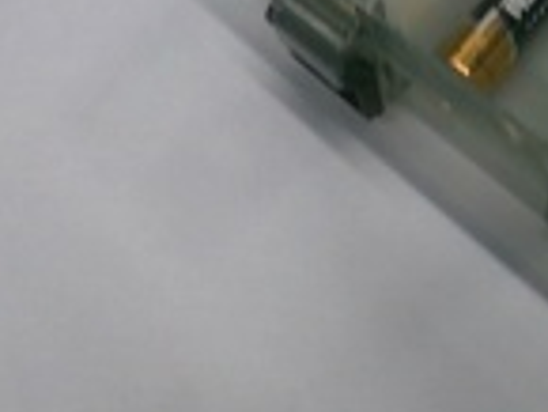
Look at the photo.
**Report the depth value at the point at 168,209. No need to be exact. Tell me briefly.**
Close to 8 inches.

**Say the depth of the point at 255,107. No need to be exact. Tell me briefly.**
About 8 inches from the camera.

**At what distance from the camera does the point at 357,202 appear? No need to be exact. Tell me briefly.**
Depth: 7 inches.

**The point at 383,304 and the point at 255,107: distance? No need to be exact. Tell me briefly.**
About 2 inches, straight-line.

